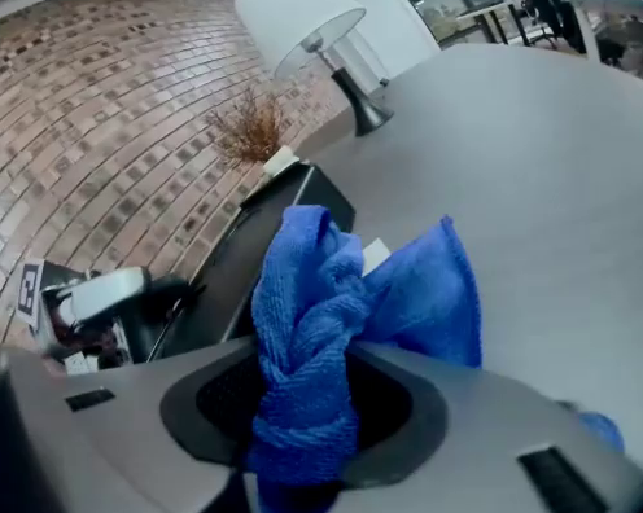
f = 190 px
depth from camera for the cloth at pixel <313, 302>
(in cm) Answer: Approx. 9.9 centimeters.
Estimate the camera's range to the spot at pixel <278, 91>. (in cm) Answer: Approx. 94.6 centimeters.
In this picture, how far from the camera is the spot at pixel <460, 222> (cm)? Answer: Approx. 12.8 centimeters.
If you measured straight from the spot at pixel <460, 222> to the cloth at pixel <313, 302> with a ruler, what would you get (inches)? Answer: Approx. 4.7 inches.
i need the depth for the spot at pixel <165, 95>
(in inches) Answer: Approx. 18.1 inches.
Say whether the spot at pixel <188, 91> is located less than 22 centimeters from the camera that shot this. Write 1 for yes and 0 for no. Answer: 0
